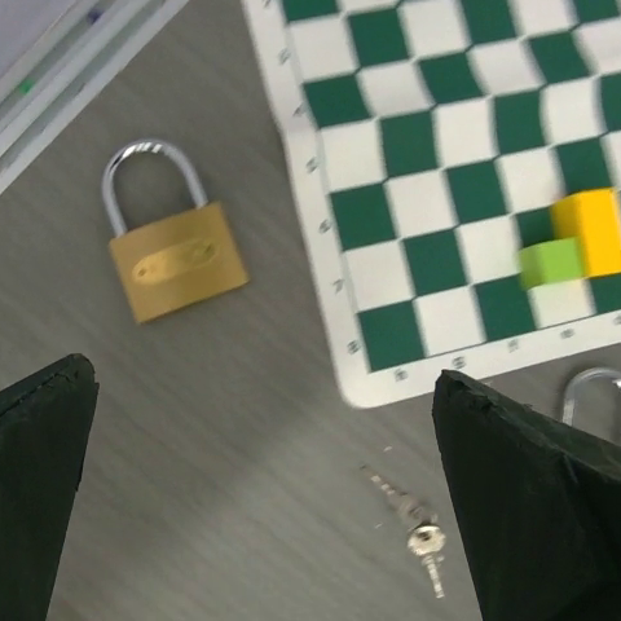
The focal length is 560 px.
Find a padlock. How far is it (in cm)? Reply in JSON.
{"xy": [176, 255], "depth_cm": 31.2}
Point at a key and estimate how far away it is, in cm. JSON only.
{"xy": [428, 537], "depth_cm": 33.1}
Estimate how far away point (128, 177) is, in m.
0.330
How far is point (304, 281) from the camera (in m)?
0.335
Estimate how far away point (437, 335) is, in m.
0.339
